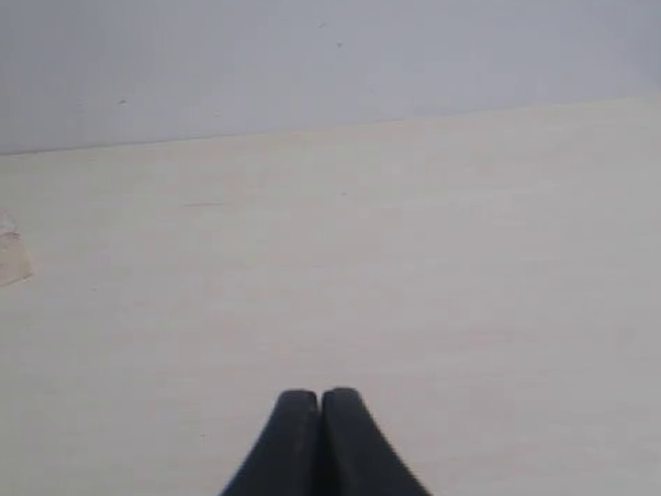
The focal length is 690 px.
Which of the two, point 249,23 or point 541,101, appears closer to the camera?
point 249,23

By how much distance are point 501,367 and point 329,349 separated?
100mm

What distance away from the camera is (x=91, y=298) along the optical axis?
467mm

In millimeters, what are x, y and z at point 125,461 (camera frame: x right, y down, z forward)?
(-104, 108, 349)

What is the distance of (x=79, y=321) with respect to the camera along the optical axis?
1.464ft

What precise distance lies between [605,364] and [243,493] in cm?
35.8

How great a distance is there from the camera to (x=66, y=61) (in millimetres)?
635

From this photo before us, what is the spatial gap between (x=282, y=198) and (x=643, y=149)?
1.076ft

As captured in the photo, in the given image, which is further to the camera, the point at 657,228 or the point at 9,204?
the point at 9,204

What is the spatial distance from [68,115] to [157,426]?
0.405m

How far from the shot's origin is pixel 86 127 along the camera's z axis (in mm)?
672

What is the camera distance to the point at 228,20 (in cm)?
63.2

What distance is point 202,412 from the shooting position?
14.75 inches

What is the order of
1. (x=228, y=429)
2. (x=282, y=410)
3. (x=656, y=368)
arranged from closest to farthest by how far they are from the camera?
(x=282, y=410) < (x=228, y=429) < (x=656, y=368)

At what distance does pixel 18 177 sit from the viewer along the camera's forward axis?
24.80 inches

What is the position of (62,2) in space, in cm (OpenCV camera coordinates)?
(-23.5, -21.6, 60.6)

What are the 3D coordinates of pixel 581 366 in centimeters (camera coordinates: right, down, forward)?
(14.2, 6.7, 39.8)

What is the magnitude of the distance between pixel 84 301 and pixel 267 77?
0.992 ft

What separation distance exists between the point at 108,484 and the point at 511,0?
544 millimetres

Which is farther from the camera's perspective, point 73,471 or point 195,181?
point 195,181

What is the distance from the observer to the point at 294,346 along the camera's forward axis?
0.418 metres

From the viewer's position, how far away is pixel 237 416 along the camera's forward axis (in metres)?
0.371

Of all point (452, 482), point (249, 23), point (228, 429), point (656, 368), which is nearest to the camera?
point (452, 482)
